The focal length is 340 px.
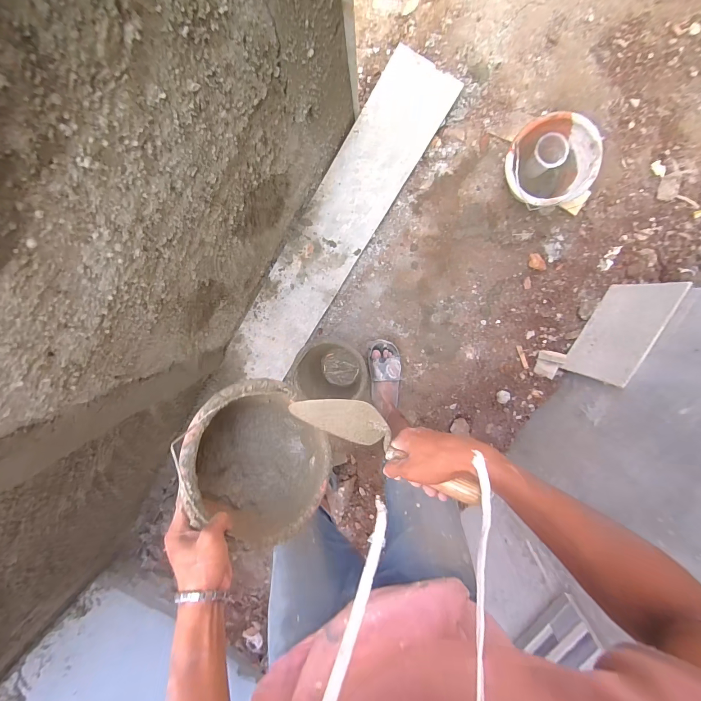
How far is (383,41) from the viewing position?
129.4cm

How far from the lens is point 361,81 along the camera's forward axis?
51.00 inches

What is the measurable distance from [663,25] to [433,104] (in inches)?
34.68

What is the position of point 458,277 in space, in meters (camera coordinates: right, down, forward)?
(0.395, -0.268, 1.231)

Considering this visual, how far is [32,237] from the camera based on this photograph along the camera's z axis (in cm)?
35.9

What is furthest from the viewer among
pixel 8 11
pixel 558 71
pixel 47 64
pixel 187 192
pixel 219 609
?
pixel 558 71

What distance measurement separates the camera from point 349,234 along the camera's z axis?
3.970ft

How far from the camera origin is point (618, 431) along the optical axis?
2.941 feet

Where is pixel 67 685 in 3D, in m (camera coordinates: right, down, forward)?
(-0.995, 1.181, 1.185)

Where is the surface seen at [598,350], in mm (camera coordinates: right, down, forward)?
(794, -1, 1076)

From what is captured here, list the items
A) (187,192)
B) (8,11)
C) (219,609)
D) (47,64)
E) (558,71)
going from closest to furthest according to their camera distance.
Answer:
(8,11) < (47,64) < (219,609) < (187,192) < (558,71)

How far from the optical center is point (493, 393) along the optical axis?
127.6cm

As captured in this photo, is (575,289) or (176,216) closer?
(176,216)

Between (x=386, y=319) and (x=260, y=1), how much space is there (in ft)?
3.032

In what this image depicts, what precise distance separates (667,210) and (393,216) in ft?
3.207

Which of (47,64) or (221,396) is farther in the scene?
(221,396)

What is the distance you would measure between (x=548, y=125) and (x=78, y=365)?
1368 millimetres

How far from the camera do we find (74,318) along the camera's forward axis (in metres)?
0.483

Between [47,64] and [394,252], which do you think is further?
[394,252]

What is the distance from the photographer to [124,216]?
1.516 feet

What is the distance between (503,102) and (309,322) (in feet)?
3.370

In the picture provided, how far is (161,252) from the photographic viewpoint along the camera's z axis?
577 mm

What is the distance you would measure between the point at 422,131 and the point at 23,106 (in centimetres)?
112.4
